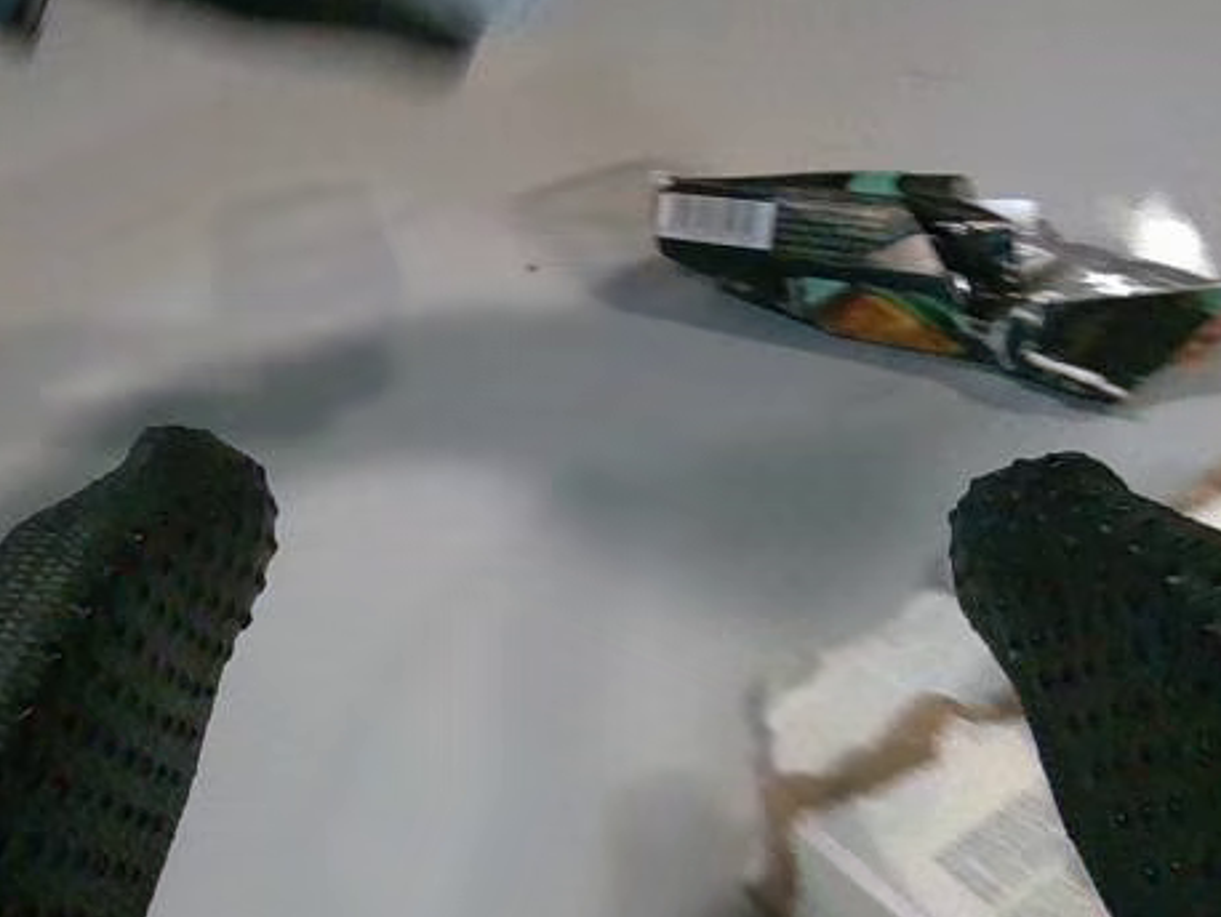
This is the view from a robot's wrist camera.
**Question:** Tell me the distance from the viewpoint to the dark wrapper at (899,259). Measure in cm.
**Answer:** 23.1

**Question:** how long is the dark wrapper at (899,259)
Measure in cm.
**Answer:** 12.4

